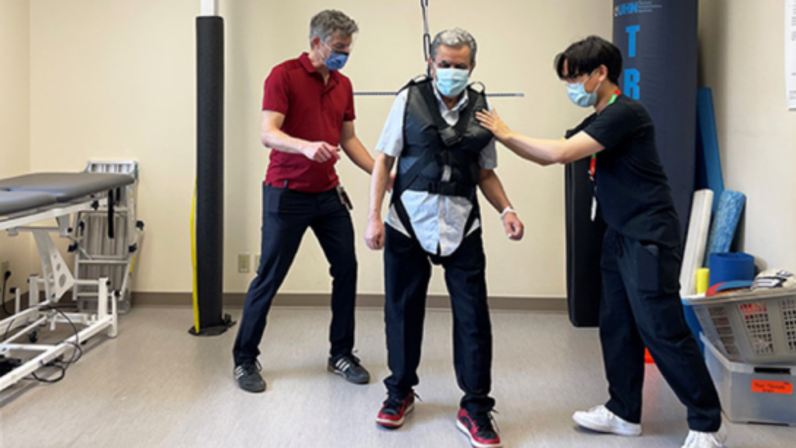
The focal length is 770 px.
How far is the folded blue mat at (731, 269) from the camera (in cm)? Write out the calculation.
Endpoints: (708, 269), (755, 269)
Actual size ~ 19.3 cm
Size in the image = 755 - 708 = 47 px
Depth = focal length * actual size / size in the image = 770 * 19.3 / 47 = 316.2 cm
